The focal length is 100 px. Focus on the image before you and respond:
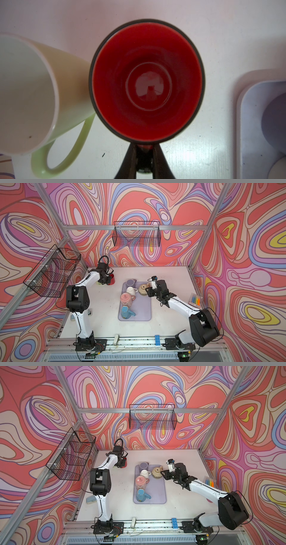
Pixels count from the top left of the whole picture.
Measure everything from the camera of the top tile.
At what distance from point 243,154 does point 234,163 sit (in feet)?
0.061

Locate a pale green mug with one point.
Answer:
(31, 93)

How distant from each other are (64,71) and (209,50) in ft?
0.587

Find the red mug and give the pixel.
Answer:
(148,83)

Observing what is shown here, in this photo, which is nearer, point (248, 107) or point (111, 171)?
point (248, 107)

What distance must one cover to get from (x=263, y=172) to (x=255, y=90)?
0.119m

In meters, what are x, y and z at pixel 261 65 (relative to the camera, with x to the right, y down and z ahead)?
(0.169, -0.031, 0.143)

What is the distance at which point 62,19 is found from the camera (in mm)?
168

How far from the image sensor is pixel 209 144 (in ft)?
0.520

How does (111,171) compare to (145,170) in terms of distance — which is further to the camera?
(111,171)

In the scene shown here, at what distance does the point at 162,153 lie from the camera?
6.9cm

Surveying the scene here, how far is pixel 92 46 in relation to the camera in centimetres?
16.7

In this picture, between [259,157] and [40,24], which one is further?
[40,24]

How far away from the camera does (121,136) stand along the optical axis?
0.074 metres

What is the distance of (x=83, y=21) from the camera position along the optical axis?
0.165m

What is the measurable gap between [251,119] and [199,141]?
0.080 metres

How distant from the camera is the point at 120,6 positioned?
0.158 m

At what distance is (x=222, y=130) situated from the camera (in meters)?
0.155

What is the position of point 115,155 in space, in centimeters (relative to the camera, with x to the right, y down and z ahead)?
(-5.0, 11.1, 17.6)
